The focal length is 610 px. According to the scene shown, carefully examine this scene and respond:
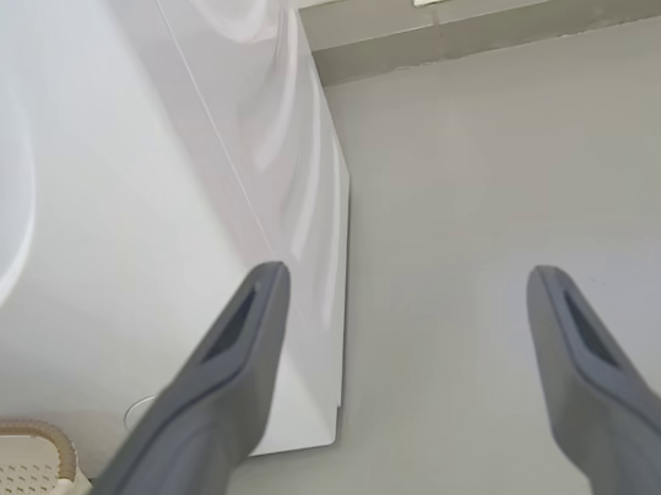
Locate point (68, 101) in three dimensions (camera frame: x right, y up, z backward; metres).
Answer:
(-0.128, 0.072, -0.303)

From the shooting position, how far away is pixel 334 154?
27.99 inches

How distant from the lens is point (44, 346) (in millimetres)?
437

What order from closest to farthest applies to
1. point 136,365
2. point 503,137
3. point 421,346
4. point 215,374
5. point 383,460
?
point 215,374, point 136,365, point 383,460, point 421,346, point 503,137

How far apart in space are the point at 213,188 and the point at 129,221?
0.051m

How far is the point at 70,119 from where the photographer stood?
12.19 inches

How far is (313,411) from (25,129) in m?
0.284

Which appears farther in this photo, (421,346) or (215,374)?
(421,346)

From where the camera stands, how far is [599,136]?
0.750 metres

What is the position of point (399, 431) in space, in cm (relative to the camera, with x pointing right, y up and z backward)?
(5.8, -15.5, -53.0)

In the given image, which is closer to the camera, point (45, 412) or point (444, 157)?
point (45, 412)

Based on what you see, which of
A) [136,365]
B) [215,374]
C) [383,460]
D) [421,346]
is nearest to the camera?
[215,374]

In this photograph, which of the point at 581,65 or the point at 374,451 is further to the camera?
the point at 581,65

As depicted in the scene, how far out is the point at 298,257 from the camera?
49.2 cm

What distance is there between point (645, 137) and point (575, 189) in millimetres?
131

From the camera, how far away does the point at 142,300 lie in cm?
40.0

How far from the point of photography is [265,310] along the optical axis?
93 millimetres

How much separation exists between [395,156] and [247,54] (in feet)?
1.404

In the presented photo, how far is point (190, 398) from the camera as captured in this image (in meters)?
0.078

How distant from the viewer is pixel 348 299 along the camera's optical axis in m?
0.663

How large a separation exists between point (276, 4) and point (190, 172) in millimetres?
295

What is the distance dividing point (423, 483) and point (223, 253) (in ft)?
0.844

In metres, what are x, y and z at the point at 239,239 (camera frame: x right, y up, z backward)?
(-0.055, 0.005, -0.377)
